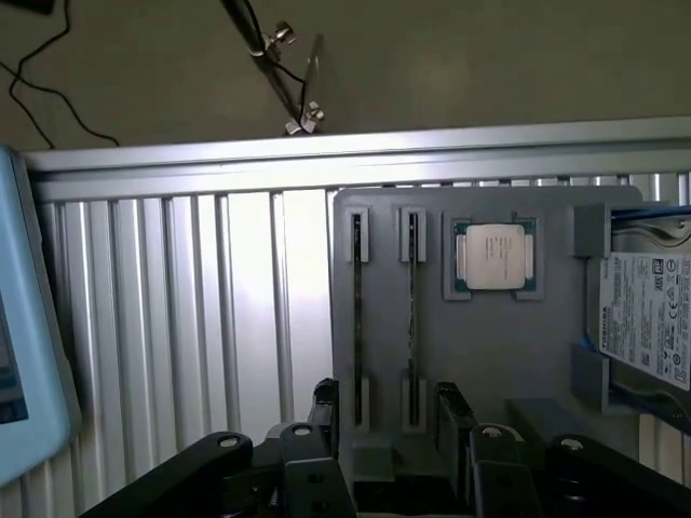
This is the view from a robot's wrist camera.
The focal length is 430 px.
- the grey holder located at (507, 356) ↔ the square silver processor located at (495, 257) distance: 7 cm.
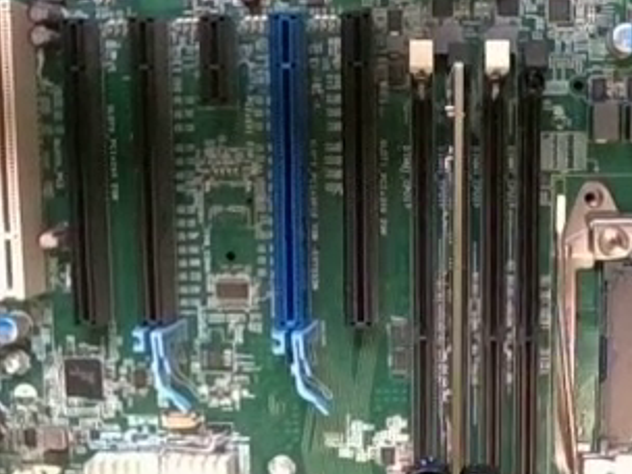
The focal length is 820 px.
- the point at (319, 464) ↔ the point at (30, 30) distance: 15 cm.
